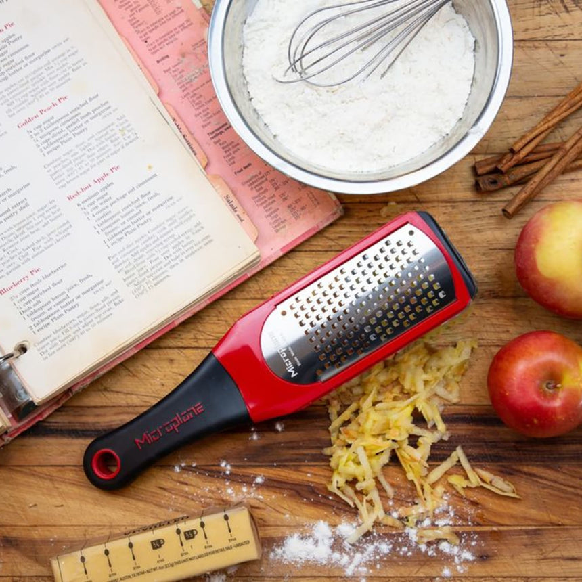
est. length of the black handle grip @ (x=167, y=426): 4 in
est. length of the stainless steel grating surface @ (x=356, y=307): 5 in
est. length of the red and black kitchen tool @ (x=302, y=342): 10 in
the stainless steel grating surface @ (x=356, y=307) ↔ the black handle grip @ (x=167, y=426) distance: 5 in
grip width for the stainless steel grating surface @ (x=356, y=307): 2 in
